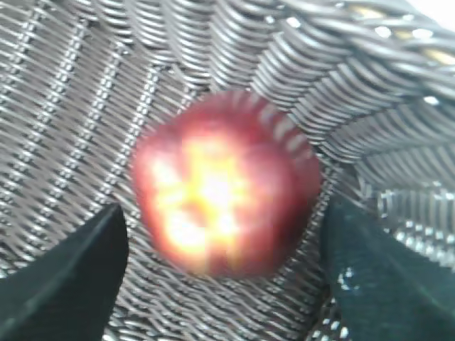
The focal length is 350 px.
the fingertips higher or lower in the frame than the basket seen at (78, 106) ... lower
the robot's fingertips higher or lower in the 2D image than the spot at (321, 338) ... higher
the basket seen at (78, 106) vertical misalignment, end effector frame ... 0.8 inches up
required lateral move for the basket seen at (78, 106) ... left
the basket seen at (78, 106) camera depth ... 7.4 inches
